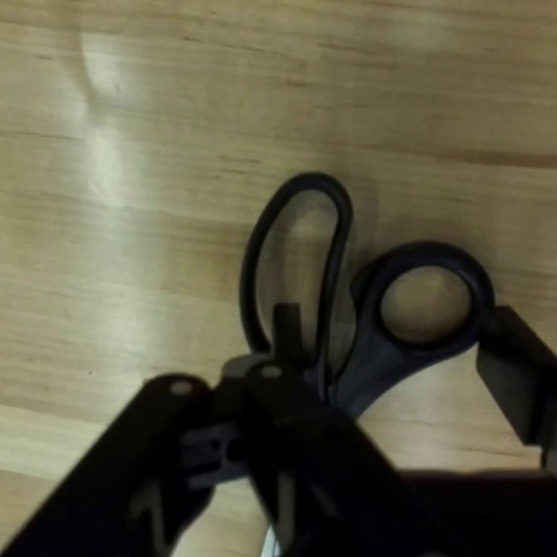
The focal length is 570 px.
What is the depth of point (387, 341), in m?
0.178
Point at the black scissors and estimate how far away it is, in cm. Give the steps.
Pixel: (385, 358)
Edge pixels: (246, 244), (449, 357)
Span in pixels = sqrt((449 - 246)^2 + (357 - 244)^2) = 232 px
True span ≈ 7.3 cm
Depth = focal length * true span / span in pixels = 570 * 7.3 / 232 = 17.9 cm
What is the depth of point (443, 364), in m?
0.184
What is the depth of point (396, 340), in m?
0.179
